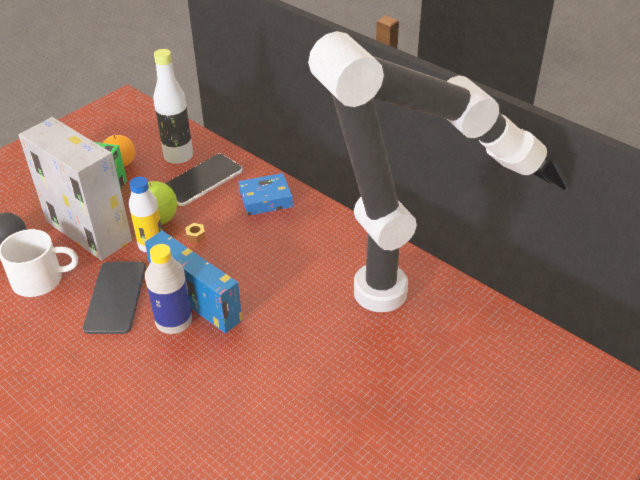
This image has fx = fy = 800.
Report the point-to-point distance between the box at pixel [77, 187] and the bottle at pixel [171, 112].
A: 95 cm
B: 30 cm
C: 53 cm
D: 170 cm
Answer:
B: 30 cm
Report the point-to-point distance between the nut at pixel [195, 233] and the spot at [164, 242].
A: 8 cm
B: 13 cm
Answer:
B: 13 cm
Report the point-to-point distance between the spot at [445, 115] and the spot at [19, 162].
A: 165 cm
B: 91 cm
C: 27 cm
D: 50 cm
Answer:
B: 91 cm
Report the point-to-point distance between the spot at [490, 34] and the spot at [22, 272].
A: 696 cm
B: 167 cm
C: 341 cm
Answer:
B: 167 cm
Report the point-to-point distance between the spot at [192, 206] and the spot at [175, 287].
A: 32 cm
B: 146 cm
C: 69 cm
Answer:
A: 32 cm
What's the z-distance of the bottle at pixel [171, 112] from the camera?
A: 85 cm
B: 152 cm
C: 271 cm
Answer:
B: 152 cm
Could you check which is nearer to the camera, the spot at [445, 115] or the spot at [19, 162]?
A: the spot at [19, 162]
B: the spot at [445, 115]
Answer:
B: the spot at [445, 115]
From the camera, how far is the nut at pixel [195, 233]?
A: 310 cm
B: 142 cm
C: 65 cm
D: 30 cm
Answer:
B: 142 cm
